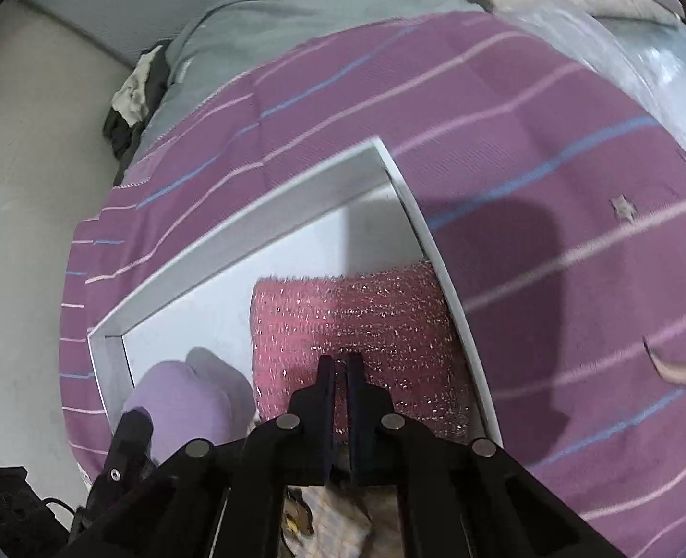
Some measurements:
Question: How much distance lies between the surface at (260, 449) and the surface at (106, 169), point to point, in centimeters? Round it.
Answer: ~72cm

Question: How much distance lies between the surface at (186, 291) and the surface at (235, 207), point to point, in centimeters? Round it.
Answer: ~6cm

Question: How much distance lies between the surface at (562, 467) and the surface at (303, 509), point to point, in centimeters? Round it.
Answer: ~12cm

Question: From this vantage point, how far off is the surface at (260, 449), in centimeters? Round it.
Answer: It's roughly 6cm from the lens.

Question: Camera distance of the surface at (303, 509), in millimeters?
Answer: 92mm from the camera.

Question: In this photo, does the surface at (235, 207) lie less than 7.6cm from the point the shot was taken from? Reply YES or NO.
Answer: NO.

